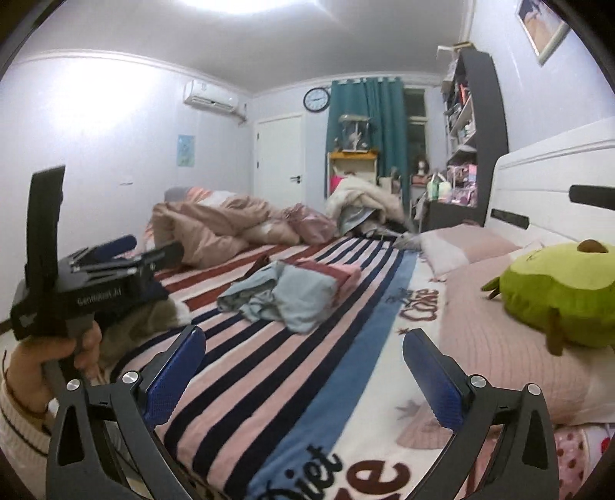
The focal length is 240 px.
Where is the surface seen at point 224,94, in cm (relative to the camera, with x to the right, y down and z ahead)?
(-113.0, -234.9, 262.1)

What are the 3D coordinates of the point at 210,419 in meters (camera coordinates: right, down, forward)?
(-0.137, 0.233, 0.270)

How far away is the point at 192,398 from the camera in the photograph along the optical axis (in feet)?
0.99

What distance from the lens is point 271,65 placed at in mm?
2371

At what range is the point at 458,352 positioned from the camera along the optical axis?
31.7cm

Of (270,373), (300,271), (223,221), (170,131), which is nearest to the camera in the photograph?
(270,373)

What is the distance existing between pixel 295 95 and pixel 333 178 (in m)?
1.57

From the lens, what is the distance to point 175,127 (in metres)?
2.27

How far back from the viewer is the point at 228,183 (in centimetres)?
331.2

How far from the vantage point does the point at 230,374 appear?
0.38 m

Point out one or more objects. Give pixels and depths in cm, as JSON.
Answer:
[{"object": "striped blanket", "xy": [269, 365], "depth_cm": 40.8}]

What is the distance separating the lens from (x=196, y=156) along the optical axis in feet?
8.77

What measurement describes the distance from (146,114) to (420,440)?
123.34 inches

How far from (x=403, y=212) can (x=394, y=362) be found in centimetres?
185.2

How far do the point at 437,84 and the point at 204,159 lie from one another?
3.34 metres

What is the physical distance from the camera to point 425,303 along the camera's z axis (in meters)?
0.63

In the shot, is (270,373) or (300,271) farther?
(300,271)

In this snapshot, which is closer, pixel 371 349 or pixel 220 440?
pixel 220 440
